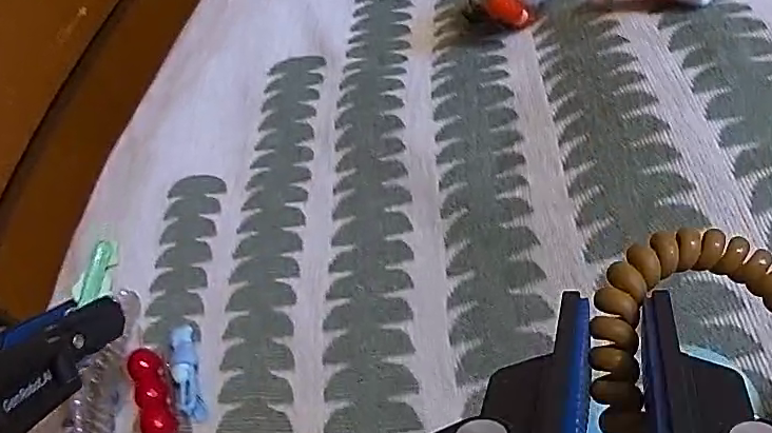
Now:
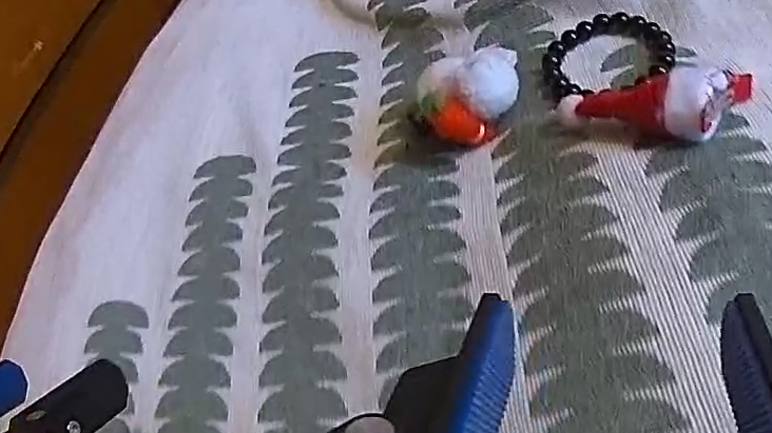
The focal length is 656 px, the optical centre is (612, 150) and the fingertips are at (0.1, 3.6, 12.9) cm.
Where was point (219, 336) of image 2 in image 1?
[295, 189]
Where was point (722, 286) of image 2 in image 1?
[718, 96]
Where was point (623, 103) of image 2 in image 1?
out of view
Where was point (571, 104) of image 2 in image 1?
out of view
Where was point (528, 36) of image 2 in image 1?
out of view
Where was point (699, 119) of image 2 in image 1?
out of view
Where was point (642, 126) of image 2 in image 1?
out of view
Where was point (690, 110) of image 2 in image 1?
out of view
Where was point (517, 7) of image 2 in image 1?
out of view
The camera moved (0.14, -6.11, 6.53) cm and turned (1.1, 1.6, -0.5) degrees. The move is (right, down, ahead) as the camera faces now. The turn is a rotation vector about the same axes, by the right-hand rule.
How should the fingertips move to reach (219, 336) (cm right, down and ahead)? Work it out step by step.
Match in image 1: (295, 189)
Lens distortion: too large to triangulate
Depth by eye ≈ 25.6 cm
Right of the camera ≈ -18.2 cm
Down from the camera ≈ 8.7 cm
From the fingertips = (right, down, depth) - fingertips = (-18.2, 8.7, 25.6) - (0.1, 3.6, 12.9) = (-18.3, 5.1, 12.7) cm
Between the fingers? no
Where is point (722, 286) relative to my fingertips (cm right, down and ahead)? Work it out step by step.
Match in image 1: (718, 96)
Lens distortion: small
Without the rotation = (718, 96) rotated by (-1.1, -1.6, 0.5) degrees = (700, 110)
Parallax in y = 110 - 286 = -176 px
Pixels from centre = 110 - 150 = -40 px
Depth = (focal length × move down - pixels from centre × move ahead) / parallax = (656 × (-6.11) - (-40) × 6.53) / (-176) = (-4008.16 - (-261.2)) / (-176) = -3746.96 / (-176) = 21.3 cm
Right of the camera ≈ 3.7 cm
Down from the camera ≈ 4.5 cm
From the fingertips = (right, down, depth) - fingertips = (3.7, 4.5, 21.3) - (0.1, 3.6, 12.9) = (3.6, 0.9, 8.4) cm
Between the fingers? no
